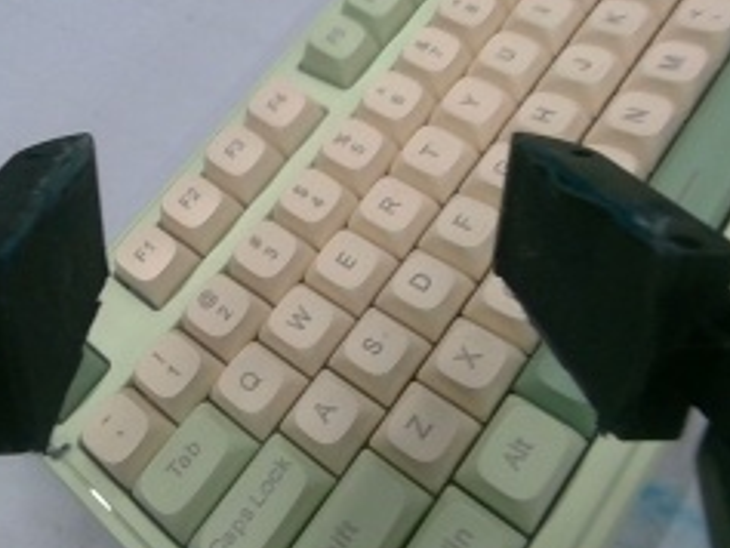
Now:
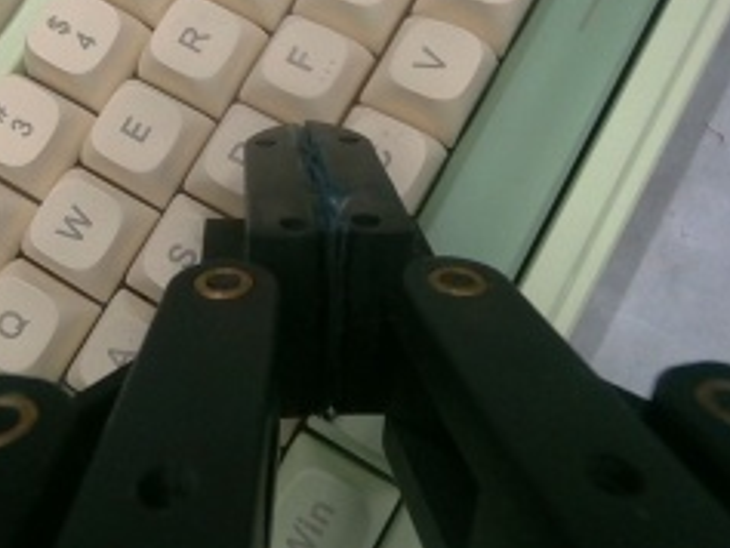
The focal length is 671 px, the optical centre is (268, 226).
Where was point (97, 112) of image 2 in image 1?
[319, 248]
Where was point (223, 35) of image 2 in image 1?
[409, 204]
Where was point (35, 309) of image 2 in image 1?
[267, 372]
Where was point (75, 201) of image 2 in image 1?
[301, 303]
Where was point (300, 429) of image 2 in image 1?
[449, 482]
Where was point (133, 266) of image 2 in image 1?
[336, 352]
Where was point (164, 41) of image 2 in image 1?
[369, 205]
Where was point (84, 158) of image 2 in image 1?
[307, 279]
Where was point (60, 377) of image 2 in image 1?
[278, 423]
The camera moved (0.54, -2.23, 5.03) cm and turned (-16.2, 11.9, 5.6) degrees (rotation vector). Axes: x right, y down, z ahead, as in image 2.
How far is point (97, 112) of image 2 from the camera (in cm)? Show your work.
Same point in image 1: (319, 248)
Lens distortion: small
With the camera's turn undone = (319, 248) rotated by (16.2, -11.9, -5.6) degrees = (170, 56)
Disparity in x = 170 − 97 = 73 px
Pixels from centre = 170 − 268 = -98 px
Depth = (focal length × move right − pixels from centre × move ahead) / disparity = (671 × 0.54 − (-98) × 5.03) / 73 = (362.34 − (-492.94)) / 73 = 855.28 / 73 = 11.7 cm
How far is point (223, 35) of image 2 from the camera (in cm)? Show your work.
Same point in image 1: (409, 204)
Lens distortion: small
With the camera's turn undone = (409, 204) rotated by (16.2, -11.9, -5.6) degrees = (258, 2)
Disparity in x = 258 − 223 = 35 px
Pixels from centre = 258 − 268 = -10 px
Depth = (focal length × move right − pixels from centre × move ahead) / disparity = (671 × 0.54 − (-10) × 5.03) / 35 = (362.34 − (-50.3)) / 35 = 412.64 / 35 = 11.8 cm
